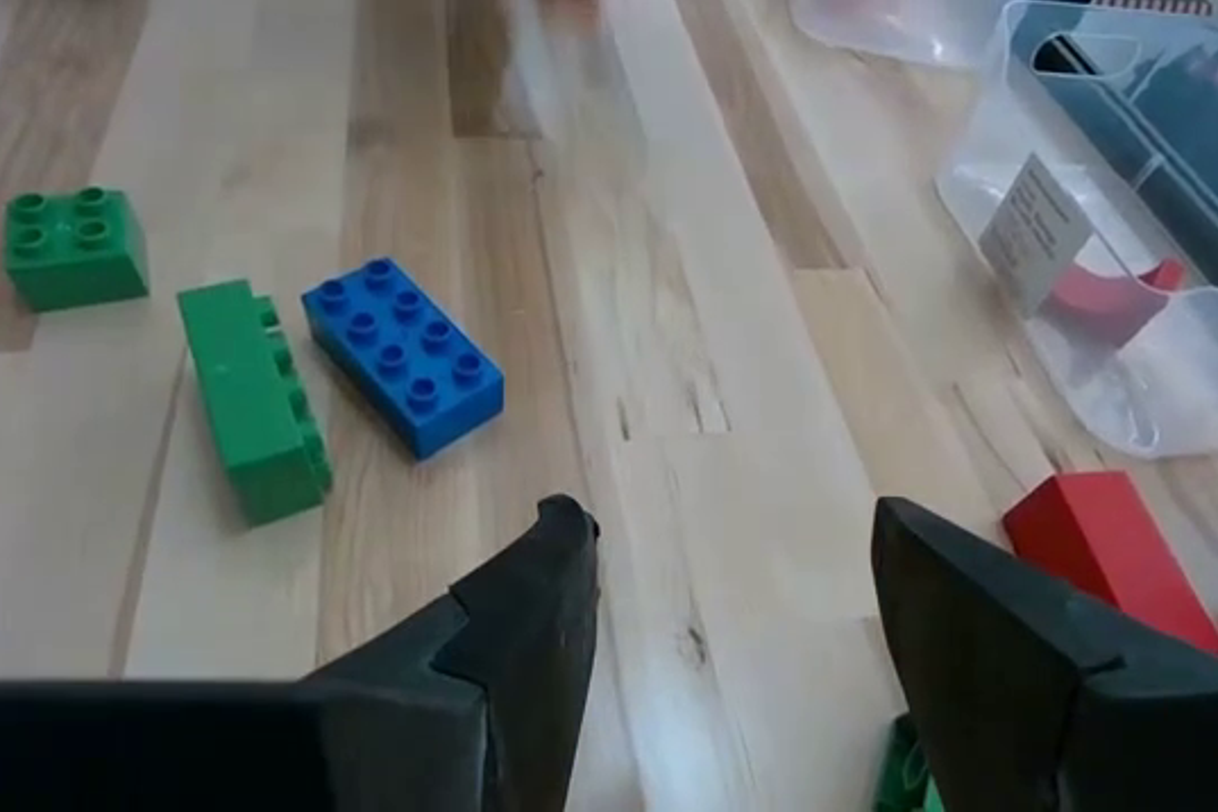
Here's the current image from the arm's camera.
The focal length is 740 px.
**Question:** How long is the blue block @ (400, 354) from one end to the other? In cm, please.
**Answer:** 6.5 cm

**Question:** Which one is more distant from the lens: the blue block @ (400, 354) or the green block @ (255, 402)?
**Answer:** The blue block

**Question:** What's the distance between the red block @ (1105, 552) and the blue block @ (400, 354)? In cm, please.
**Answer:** 22.2 cm

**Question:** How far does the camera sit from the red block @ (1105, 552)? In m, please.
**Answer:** 0.219 m

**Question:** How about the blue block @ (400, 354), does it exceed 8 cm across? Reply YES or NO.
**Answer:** NO

